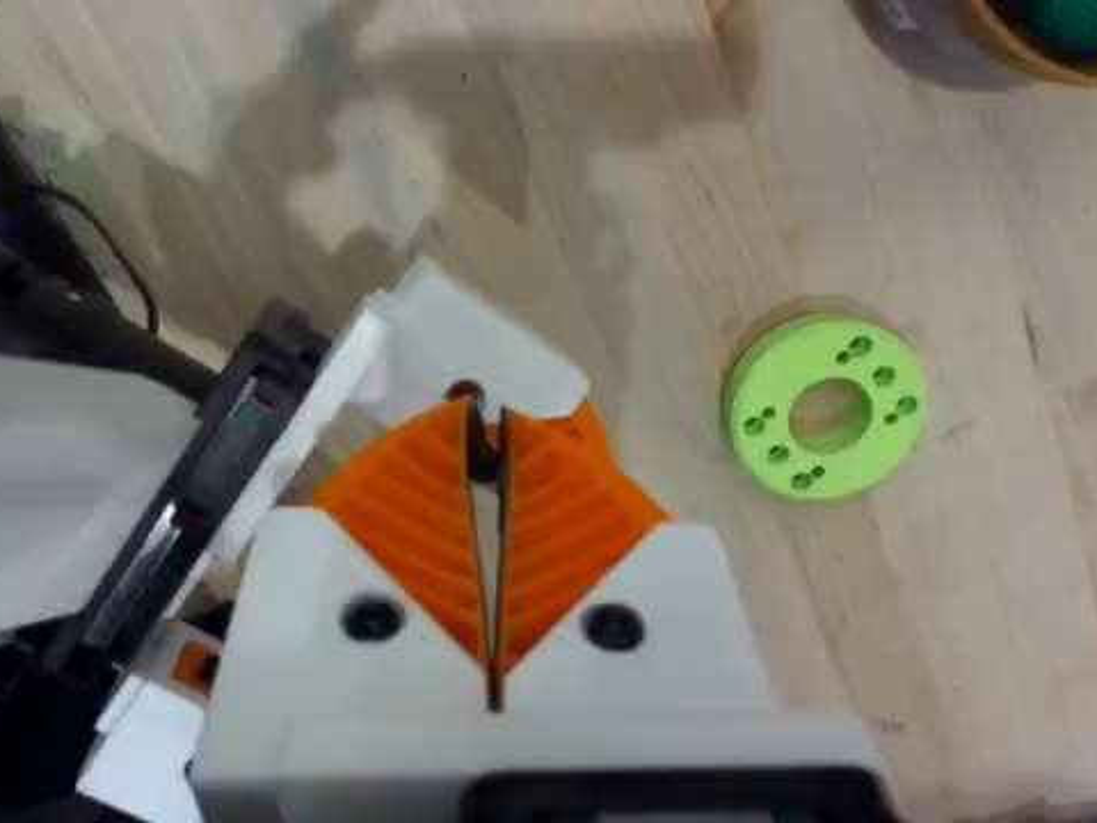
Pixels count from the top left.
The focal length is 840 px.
Quick check: width of the lime green holed disc @ (828, 387)?
Answer: 8.7 cm
Need depth of the lime green holed disc @ (828, 387) from the camera.
Answer: 39.0 cm
